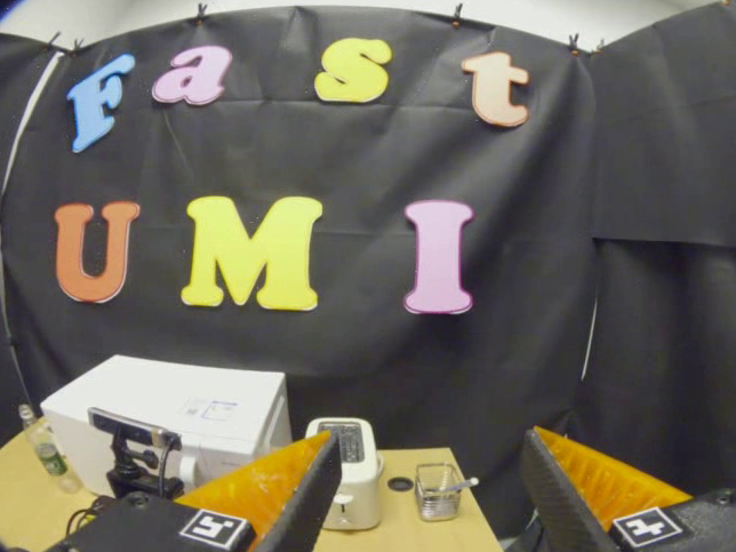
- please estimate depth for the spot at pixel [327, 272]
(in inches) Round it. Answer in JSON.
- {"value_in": 34}
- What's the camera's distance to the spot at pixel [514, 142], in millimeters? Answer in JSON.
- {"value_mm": 836}
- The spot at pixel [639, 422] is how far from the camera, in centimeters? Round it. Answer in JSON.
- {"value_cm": 60}
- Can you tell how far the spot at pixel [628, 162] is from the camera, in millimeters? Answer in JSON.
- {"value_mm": 680}
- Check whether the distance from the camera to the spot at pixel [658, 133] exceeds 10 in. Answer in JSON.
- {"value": true}
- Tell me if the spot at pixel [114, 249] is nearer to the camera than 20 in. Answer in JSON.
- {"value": false}
